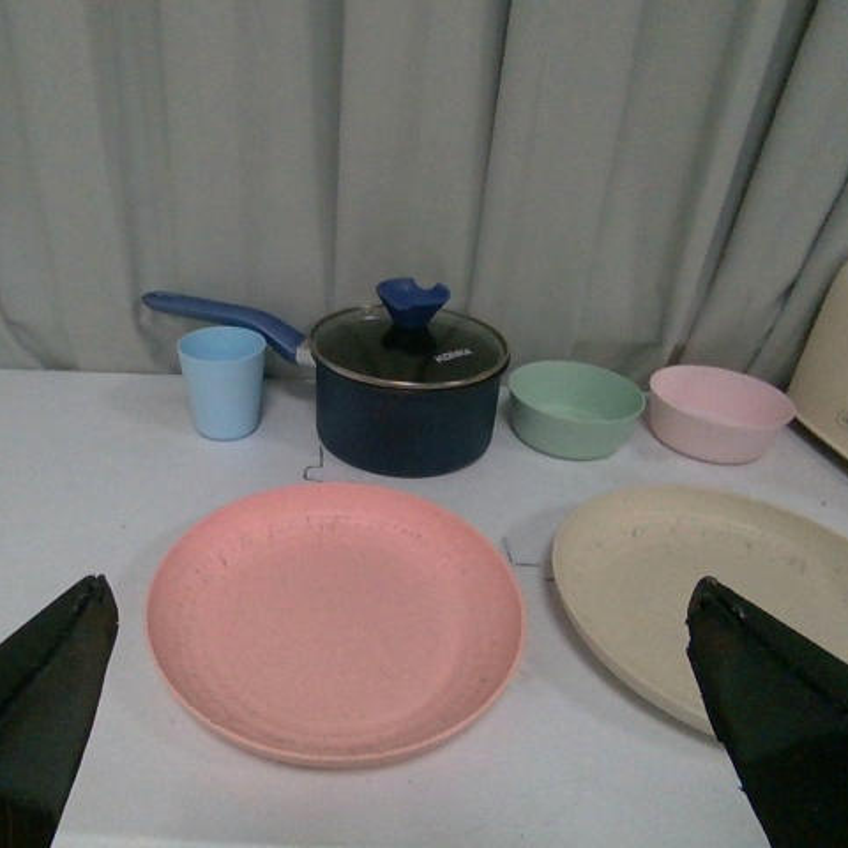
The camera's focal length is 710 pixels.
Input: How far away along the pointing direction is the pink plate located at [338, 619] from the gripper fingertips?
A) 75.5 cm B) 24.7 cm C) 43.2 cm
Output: B
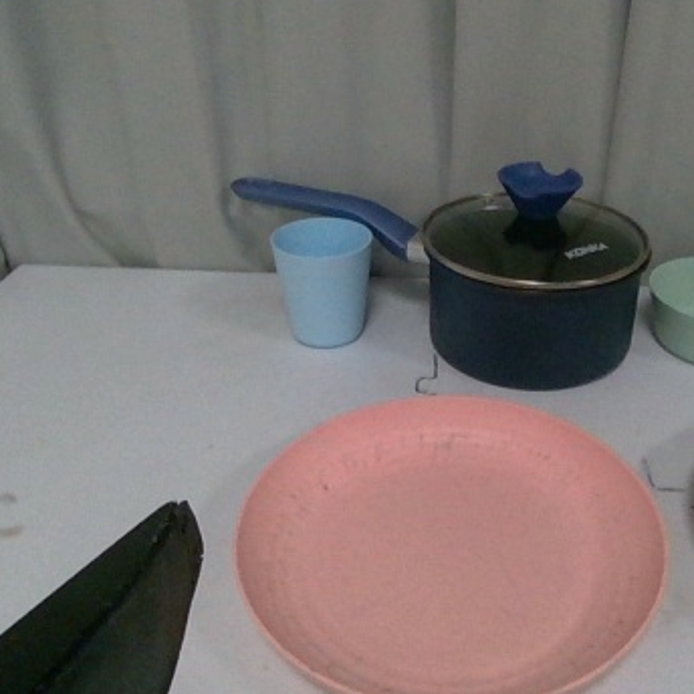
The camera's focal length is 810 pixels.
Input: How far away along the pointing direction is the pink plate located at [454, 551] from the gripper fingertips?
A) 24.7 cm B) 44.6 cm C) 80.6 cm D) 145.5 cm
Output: A
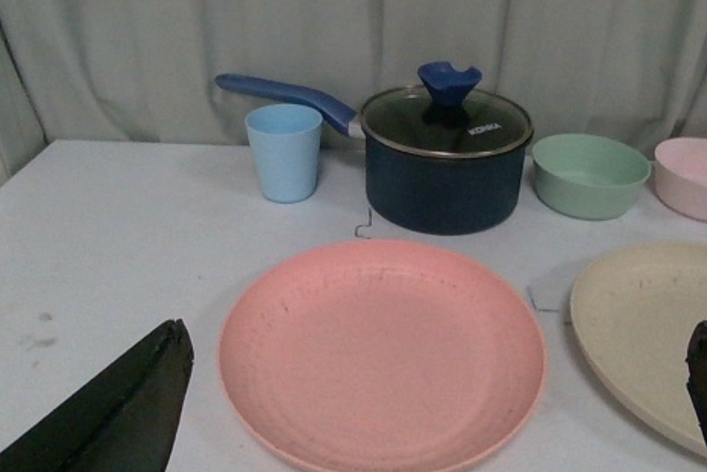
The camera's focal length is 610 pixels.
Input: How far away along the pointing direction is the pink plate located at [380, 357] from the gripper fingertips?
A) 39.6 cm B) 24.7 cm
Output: B
